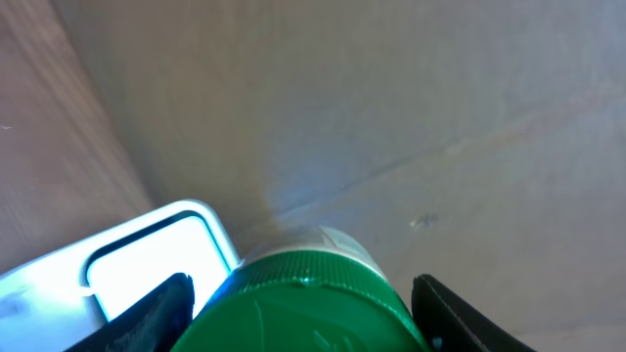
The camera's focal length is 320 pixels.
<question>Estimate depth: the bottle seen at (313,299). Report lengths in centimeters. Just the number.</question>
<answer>7.0</answer>
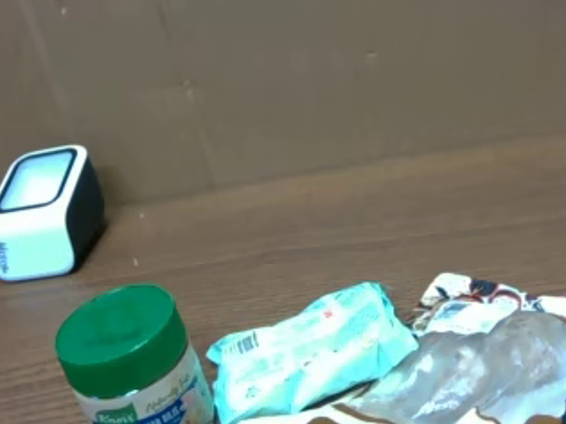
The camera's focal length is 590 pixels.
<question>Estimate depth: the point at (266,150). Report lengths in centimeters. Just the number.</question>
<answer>62.6</answer>
